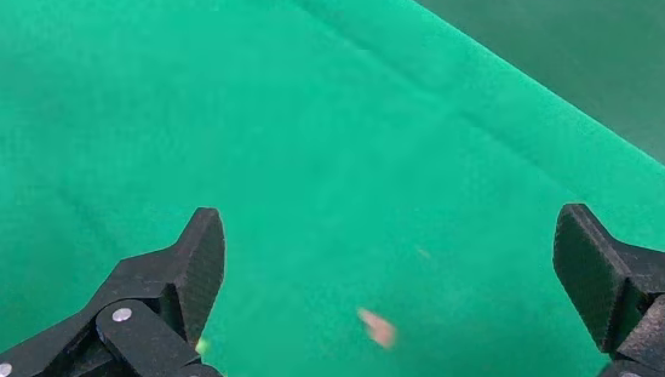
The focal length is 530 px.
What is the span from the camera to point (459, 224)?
476 mm

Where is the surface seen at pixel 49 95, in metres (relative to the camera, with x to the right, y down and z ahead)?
(-0.339, -0.112, 0.647)

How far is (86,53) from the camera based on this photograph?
0.658 metres

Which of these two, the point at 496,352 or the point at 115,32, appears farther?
the point at 115,32

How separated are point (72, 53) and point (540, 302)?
1.986ft

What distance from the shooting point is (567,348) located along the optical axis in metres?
0.418

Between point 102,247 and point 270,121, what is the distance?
0.216m

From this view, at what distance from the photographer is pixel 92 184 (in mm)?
583

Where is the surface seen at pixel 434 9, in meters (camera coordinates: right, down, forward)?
(0.110, -0.194, 0.568)

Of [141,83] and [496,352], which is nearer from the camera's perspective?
[496,352]

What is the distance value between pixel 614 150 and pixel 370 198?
8.97 inches

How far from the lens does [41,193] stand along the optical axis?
0.593 metres

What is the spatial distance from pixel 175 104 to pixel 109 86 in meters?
0.094

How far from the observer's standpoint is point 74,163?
60.0 centimetres

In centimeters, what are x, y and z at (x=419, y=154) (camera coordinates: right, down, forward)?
(8.5, -3.3, 51.0)

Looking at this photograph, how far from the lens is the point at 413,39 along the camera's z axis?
558 millimetres

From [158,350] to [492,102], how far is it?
1.554 ft

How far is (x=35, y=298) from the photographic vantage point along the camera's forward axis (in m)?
0.546

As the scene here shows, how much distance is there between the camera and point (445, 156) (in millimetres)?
502

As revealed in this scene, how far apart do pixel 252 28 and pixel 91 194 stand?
25.6 cm
